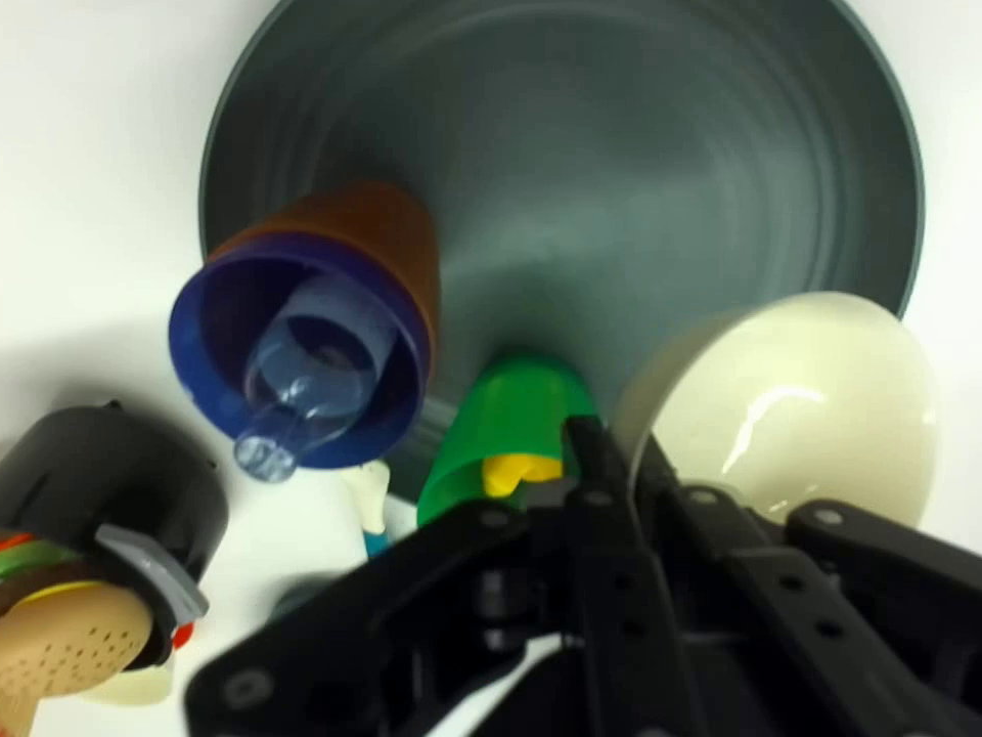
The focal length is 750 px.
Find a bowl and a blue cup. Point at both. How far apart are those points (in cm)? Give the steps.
Bowl: at (814, 415), depth ≈ 17.2 cm
Blue cup: at (211, 328), depth ≈ 21.8 cm
Gap across the image ≈ 15.5 cm
Depth gap = 21.8 − 17.2 = 4.6 cm
Total distance = √(gap across the image² + depth gap²) = √(15.5² + 4.6²) = 16.2 cm
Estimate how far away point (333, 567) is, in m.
0.42
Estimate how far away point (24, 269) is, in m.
0.33
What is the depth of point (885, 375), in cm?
16.4
